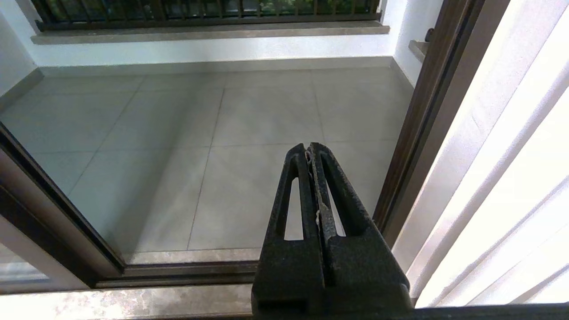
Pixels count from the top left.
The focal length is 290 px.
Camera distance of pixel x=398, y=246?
45.5 inches
